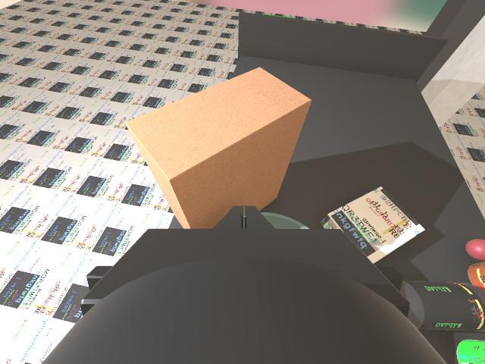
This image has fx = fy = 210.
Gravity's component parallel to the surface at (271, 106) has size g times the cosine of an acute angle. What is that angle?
approximately 90°
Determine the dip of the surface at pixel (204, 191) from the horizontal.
approximately 90°
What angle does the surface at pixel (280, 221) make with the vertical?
approximately 1°
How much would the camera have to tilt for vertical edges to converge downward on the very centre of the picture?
approximately 34°
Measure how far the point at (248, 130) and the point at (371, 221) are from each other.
approximately 32.3 cm
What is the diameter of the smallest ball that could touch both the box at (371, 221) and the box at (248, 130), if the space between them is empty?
approximately 10.5 cm
